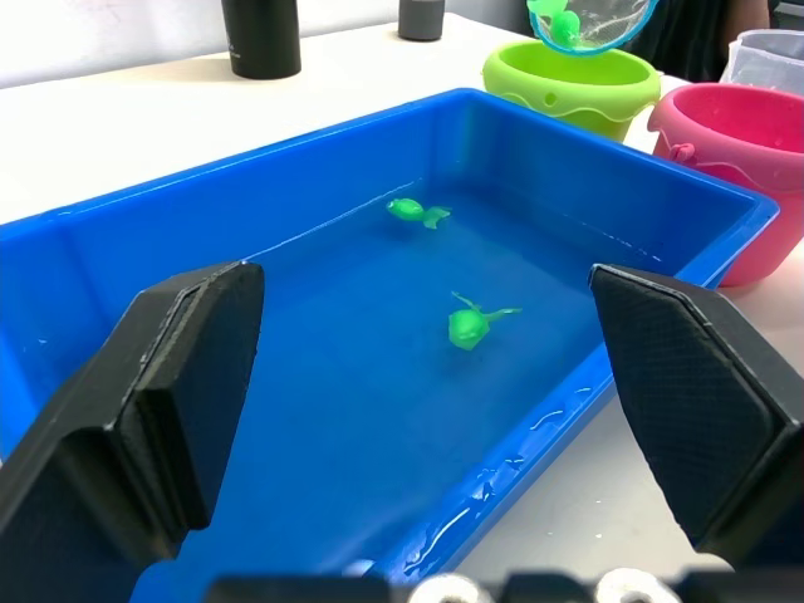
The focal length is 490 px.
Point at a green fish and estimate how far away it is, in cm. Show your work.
Location: (408, 210)
Edges: (388, 205), (439, 219)
Apparent size = sqrt((439 - 388)**2 + (219 - 205)**2) = 53 px
True size ~ 3.5 cm
Distance from the camera = focal length * true size / apparent size = 490 * 3.5 / 53 = 32.4 cm
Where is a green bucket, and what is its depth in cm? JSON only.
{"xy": [596, 93], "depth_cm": 31.0}
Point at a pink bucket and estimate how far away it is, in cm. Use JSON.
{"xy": [726, 119], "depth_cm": 32.2}
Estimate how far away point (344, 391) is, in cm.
21.8
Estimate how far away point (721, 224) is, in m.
0.253
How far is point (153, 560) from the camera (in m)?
0.066
